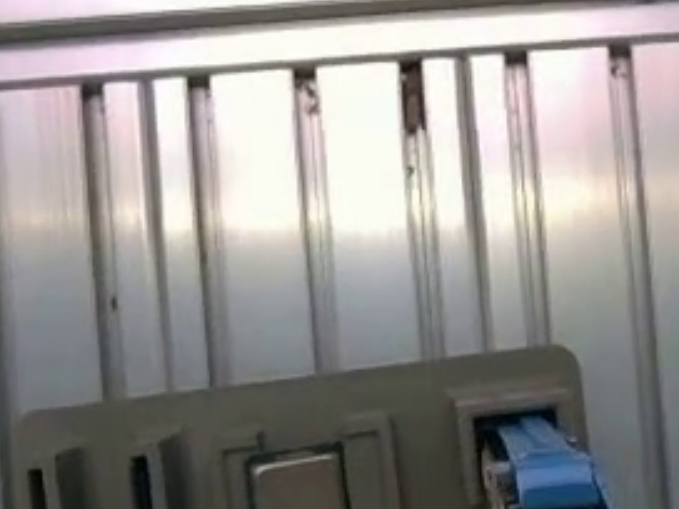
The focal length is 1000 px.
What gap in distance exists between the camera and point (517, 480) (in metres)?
0.211

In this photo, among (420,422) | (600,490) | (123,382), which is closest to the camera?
(600,490)

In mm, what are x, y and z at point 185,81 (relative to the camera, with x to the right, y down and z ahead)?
(-56, -65, 387)

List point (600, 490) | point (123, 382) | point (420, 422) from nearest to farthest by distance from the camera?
point (600, 490), point (420, 422), point (123, 382)

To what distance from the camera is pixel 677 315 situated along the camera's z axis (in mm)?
361

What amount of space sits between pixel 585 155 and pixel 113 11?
18.5 cm

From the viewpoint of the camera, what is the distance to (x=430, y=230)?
377mm

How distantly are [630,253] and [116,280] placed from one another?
0.640 feet

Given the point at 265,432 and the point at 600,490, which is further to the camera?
the point at 265,432

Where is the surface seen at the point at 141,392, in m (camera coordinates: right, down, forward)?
(-0.073, 0.052, 0.380)

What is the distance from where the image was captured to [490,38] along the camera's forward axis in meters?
0.375

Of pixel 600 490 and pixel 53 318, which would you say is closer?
pixel 600 490

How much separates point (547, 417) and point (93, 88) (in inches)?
8.29

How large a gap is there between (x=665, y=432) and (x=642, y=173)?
9.9 cm

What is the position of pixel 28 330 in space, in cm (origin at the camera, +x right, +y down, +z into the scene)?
(-11.4, 2.9, 38.7)

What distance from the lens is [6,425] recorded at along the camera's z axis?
38.7 cm

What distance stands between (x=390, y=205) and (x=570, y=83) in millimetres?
83

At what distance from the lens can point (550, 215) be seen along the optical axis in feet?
1.209

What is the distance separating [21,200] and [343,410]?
0.145 metres

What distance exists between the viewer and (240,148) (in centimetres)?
38.3

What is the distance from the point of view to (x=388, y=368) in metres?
0.363

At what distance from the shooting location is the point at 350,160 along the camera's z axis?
0.378 meters
